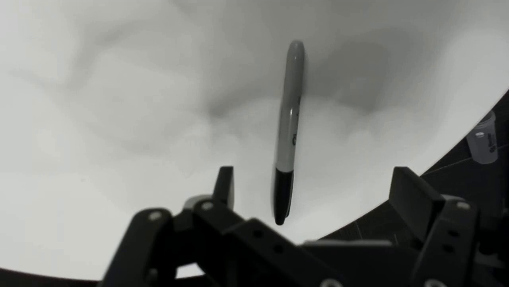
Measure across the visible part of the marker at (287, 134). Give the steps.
Real size ≈ 13.5 cm
Edge pixels: (278, 224), (297, 40)
Size in pixels = √((297 - 278)² + (224 - 40)²) = 185 px
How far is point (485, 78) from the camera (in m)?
0.192
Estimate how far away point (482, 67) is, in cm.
18.9
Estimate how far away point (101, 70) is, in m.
0.181
